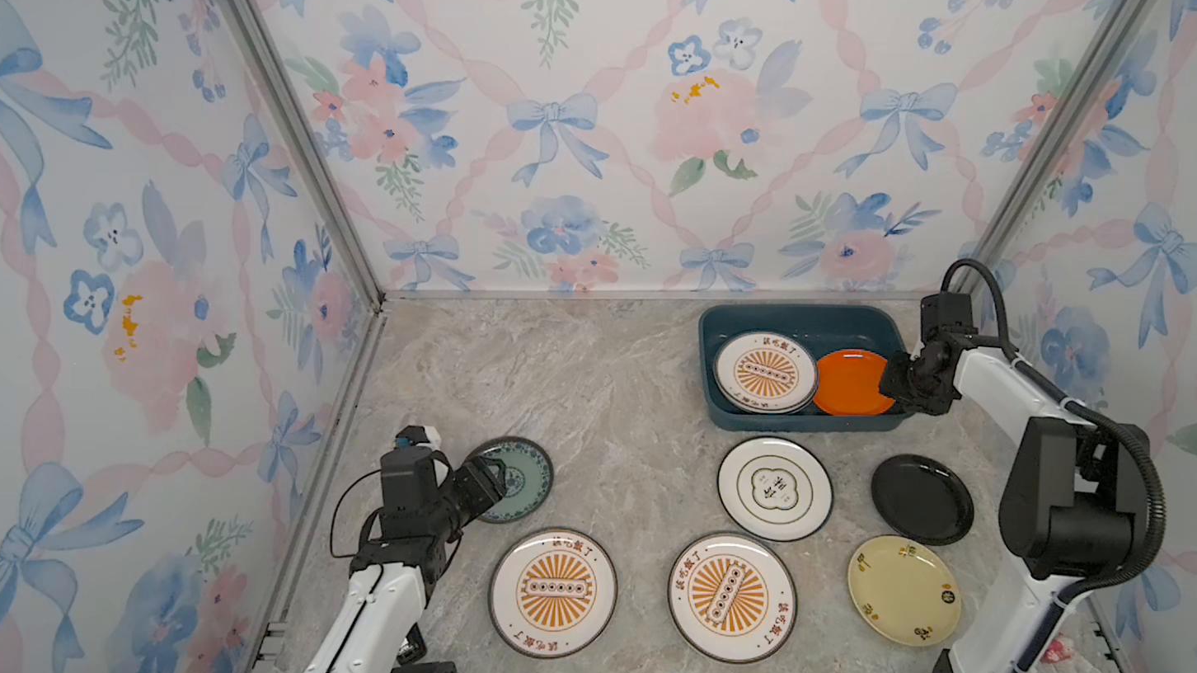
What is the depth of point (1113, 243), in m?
0.884
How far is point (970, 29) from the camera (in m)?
0.877
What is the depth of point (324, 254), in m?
1.099
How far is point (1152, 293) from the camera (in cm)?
81.6
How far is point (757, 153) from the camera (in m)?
1.031
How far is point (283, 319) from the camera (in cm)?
96.5
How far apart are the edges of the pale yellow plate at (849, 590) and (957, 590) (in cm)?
15.1
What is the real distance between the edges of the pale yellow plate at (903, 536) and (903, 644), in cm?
15.0
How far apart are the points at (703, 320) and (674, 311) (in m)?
0.115
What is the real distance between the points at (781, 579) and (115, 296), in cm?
86.2
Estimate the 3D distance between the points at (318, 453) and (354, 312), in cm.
29.7
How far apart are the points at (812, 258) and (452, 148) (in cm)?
69.6
